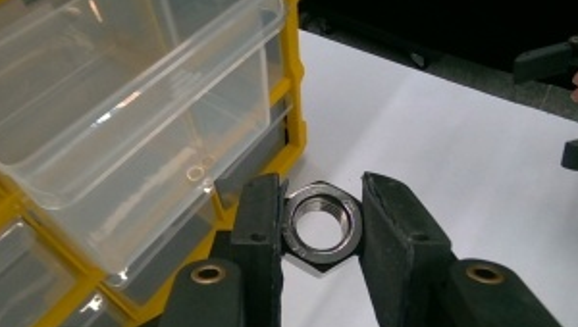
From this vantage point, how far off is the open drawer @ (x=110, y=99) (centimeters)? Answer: 12.7 centimeters or so.
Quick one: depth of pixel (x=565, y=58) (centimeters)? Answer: About 32.8 centimeters.
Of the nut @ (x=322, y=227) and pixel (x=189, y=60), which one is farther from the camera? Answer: Farther: the nut @ (x=322, y=227)
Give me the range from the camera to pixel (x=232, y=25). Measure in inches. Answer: I'd say 6.0 inches.
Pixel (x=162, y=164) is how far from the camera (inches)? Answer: Maybe 6.6 inches.
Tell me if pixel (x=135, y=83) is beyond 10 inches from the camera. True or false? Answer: False
